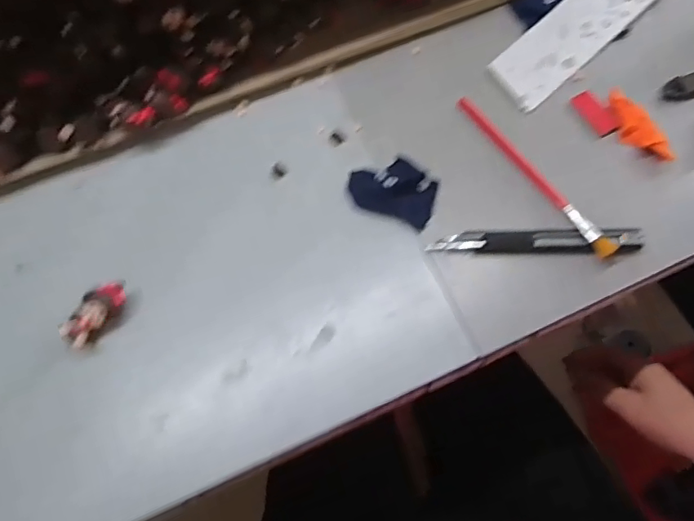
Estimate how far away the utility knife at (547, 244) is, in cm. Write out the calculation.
Edge pixels: (433, 243), (643, 241)
Physical size across the line of sight ≈ 14.6 cm
Apparent size = √((643 − 433)² + (243 − 241)²) = 210 px
Focal length ≈ 530 px
Distance = focal length × physical size ÷ apparent size = 530 × 14.6 ÷ 210 = 36.8 cm
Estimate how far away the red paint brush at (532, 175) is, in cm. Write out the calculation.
Edge pixels: (457, 105), (613, 255)
Physical size across the line of sight ≈ 16.0 cm
Apparent size = √((613 − 457)² + (255 − 105)²) = 216 px
Distance = focal length × physical size ÷ apparent size = 530 × 16.0 ÷ 216 = 39.3 cm
